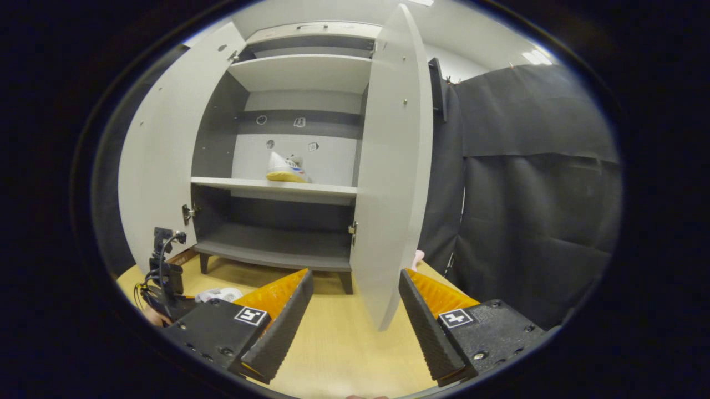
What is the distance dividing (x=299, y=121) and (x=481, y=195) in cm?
105.1

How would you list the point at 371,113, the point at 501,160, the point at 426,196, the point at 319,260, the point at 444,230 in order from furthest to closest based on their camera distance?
the point at 444,230
the point at 501,160
the point at 319,260
the point at 371,113
the point at 426,196

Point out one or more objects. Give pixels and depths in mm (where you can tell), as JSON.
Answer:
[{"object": "cabinet doors", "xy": [391, 165], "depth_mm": 215}, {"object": "booth wall", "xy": [532, 183]}]

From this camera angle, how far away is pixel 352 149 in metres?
0.643

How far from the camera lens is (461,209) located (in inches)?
40.31

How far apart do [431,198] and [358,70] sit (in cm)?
84.7

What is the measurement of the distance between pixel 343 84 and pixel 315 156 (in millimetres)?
345

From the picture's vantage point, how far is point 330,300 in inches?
16.03

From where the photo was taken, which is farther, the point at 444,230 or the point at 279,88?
the point at 444,230

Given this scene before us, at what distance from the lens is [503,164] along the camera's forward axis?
693 mm

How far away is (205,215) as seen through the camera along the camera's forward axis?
408mm

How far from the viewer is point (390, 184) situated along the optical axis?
213mm

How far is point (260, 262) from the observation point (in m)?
0.357

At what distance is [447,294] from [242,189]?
714mm

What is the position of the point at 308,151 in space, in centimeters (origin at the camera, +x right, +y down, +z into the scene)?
(-18.0, -22.3, 62.0)

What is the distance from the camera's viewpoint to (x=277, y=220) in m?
0.631

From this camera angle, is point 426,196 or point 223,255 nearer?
point 426,196

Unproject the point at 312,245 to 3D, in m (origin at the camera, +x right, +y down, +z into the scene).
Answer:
(-0.129, 0.139, 0.495)
